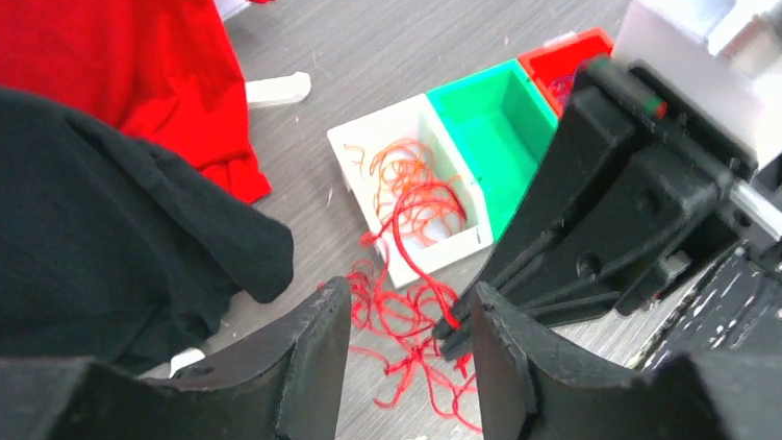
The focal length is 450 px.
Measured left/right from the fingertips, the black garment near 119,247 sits 20.8 cm left.
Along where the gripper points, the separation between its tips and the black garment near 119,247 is 11.2 cm.
